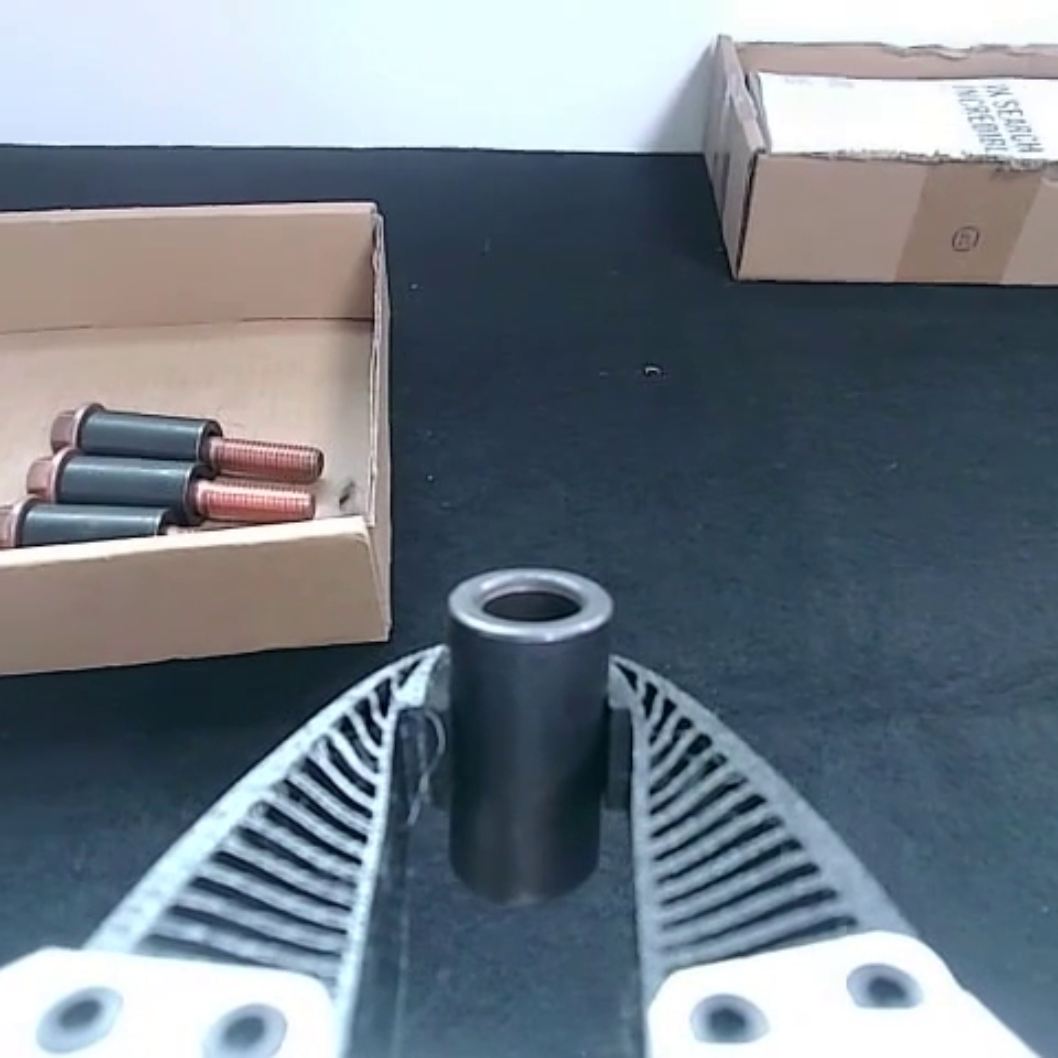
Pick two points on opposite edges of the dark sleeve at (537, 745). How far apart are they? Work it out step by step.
Actual size ≈ 4.1 cm
Opposite edges: (537, 569), (537, 902)
Size in pixels = 902 - 569 = 333 px
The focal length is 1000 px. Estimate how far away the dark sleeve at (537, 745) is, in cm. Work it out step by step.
Distance from the camera = focal length * actual size / size in pixels = 1000 * 4.1 / 333 = 12.3 cm
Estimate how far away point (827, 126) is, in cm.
39.7
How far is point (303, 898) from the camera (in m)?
0.089
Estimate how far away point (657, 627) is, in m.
0.271
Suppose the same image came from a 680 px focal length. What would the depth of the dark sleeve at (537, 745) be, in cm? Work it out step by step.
Distance from the camera = focal length * actual size / size in pixels = 680 * 4.1 / 333 = 8.4 cm
